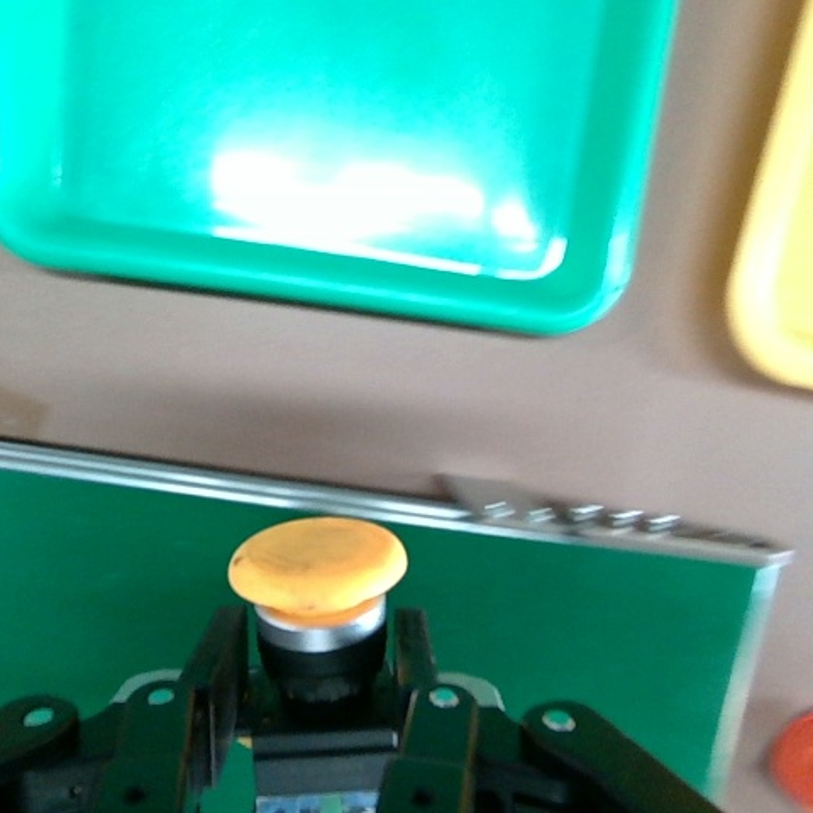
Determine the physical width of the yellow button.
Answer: about 3.8 cm
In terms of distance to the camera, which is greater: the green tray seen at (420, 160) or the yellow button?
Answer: the green tray
